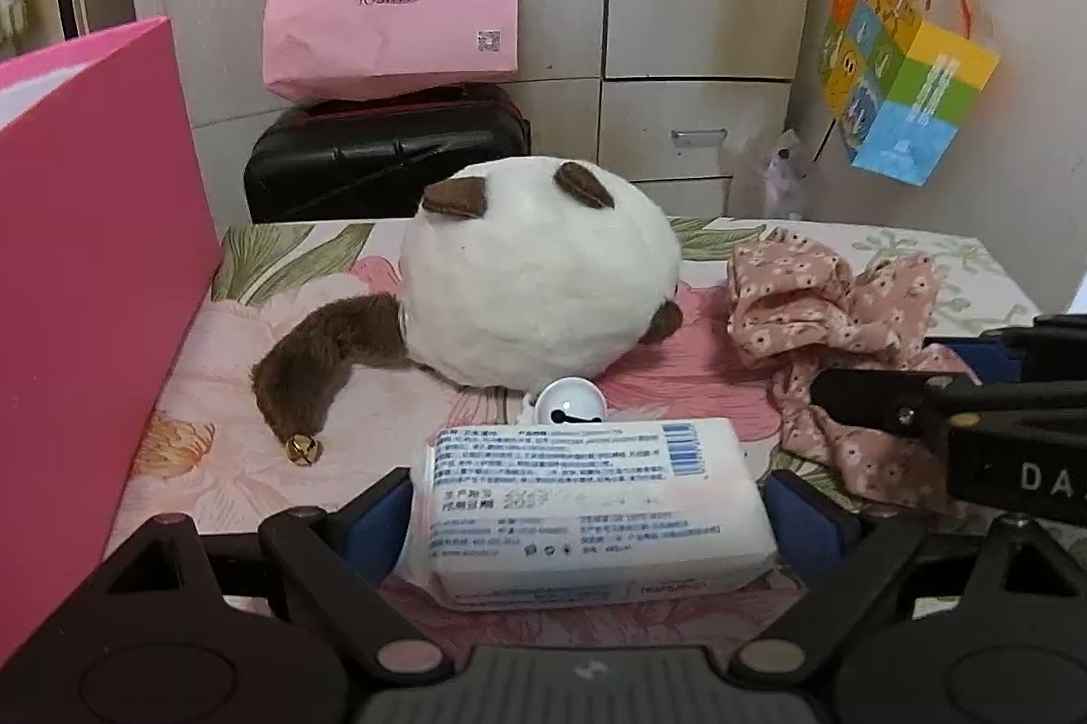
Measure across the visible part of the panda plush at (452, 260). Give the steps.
True size: about 6.0 cm
Edge pixels: (434, 183), (483, 389)
Apparent size = sqrt((483 - 434)^2 + (389 - 183)^2) = 212 px
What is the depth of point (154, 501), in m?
0.144
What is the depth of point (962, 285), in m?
0.256
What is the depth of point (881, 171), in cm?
62.7
